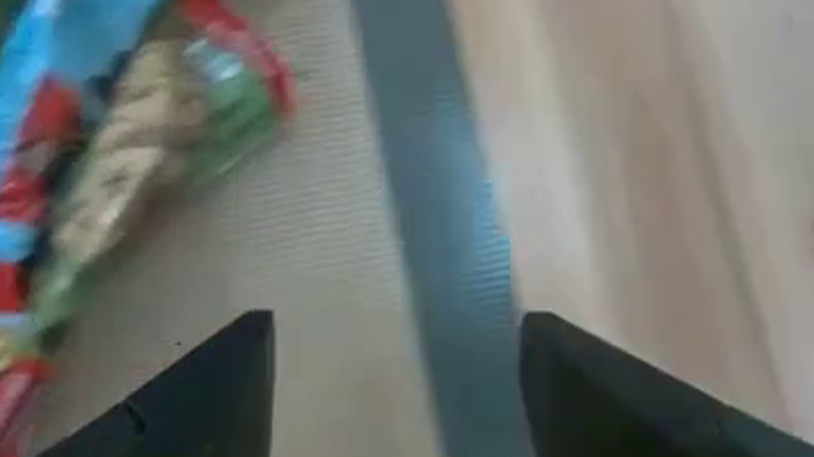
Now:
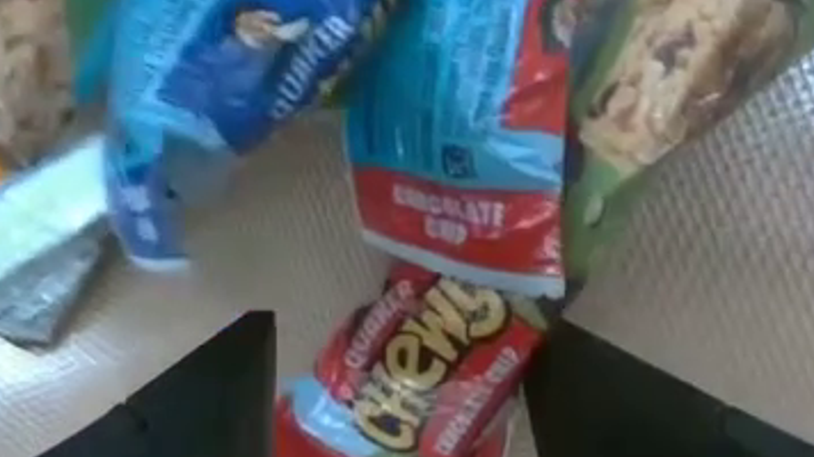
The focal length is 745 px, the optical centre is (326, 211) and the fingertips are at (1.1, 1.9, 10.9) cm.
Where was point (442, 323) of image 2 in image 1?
out of view
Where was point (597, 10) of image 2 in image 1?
[75, 153]
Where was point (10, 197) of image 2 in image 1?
out of view
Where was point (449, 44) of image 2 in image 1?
out of view
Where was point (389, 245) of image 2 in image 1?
out of view
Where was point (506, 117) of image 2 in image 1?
out of view
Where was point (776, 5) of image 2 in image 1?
[175, 160]
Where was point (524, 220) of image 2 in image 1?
out of view
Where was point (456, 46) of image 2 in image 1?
out of view
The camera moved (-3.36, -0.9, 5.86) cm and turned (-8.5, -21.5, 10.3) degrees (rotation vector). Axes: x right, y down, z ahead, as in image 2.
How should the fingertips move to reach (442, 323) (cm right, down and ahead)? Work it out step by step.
Same point in image 1: out of view, so can't triangulate
Depth ≈ 10.8 cm
Right of the camera = (x - centre x) × depth / focal length = (442 - 326) × 10.8 / 745 = 1.7 cm
Down from the camera = (y - centre y) × depth / focal length = (323 - 211) × 10.8 / 745 = 1.6 cm
From the fingertips = (right, down, depth) - fingertips = (1.7, 1.6, 10.8) - (1.1, 1.9, 10.9) = (0.6, -0.3, -0.1) cm
Between the fingers? yes
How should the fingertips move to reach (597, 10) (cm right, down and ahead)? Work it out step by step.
Same point in image 1: (75, 153)
Lens distortion: small
Corrected for the turn = (75, 153) rotated by (8.5, 21.5, -10.3) degrees = (345, 65)
Shift in x = 345 - 597 = -252 px
Pixels from centre = 345 - 326 = 19 px
Depth = (focal length × move right - pixels from centre × move ahead) / shift = (745 × (-3.36) - 19 × 5.86) / (-252) = (-2503.2 - 111.34) / (-252) = -2614.54 / (-252) = 10.4 cm
Right of the camera = (x - centre x) × depth / focal length = (597 - 326) × 10.4 / 745 = 3.8 cm
Down from the camera = (y - centre y) × depth / focal length = (10 - 211) × 10.4 / 745 = -2.8 cm
From the fingertips = (right, down, depth) - fingertips = (3.8, -2.8, 10.4) - (1.1, 1.9, 10.9) = (2.7, -4.7, -0.5) cm
Between the fingers? no
